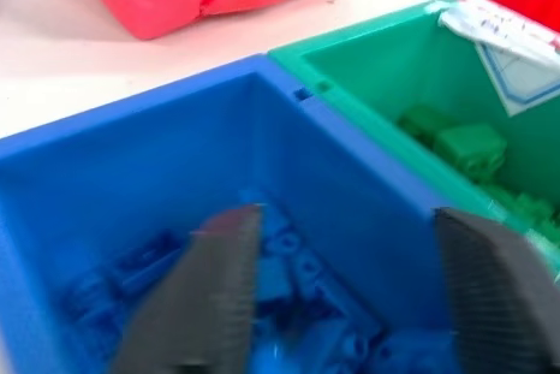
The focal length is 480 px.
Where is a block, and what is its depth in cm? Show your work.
Location: (474, 148)
Edge pixels: (448, 129), (499, 167)
Apparent span = √((499 − 448)² + (167 − 129)²) = 64 px
True span ≈ 3.4 cm
Distance = focal length × true span ÷ apparent span = 480 × 3.4 ÷ 64 = 25.5 cm
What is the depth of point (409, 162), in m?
0.162
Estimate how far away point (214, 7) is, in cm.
35.6
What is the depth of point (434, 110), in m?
0.285
